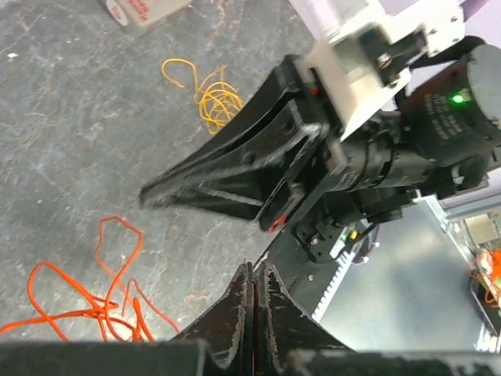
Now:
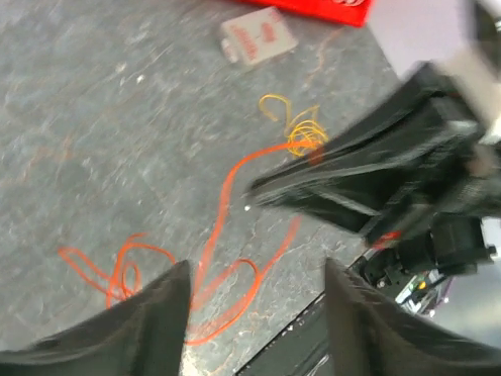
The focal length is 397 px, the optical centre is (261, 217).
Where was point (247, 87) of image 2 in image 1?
[145, 52]
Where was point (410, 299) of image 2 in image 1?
[344, 251]
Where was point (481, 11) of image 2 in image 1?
moved
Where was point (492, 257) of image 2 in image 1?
[414, 200]
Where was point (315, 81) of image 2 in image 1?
[220, 37]
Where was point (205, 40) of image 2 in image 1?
[86, 2]
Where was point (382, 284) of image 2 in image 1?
[315, 241]
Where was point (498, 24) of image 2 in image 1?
moved
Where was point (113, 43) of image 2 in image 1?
out of view
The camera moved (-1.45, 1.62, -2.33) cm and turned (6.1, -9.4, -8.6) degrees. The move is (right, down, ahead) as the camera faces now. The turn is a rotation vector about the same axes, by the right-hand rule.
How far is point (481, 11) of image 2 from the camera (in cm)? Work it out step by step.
Same point in image 1: it moved, so can't triangulate
Estimated depth: about 18.9 cm
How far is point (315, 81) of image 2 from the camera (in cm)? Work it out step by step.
Same point in image 1: (220, 37)
Lens distortion: small
Without the rotation = (220, 37) rotated by (-6.1, 9.4, 8.6) degrees = (309, 86)
Parallax in x = 309 - 315 = -6 px, too small to triangulate
Estimated depth: about 63.6 cm
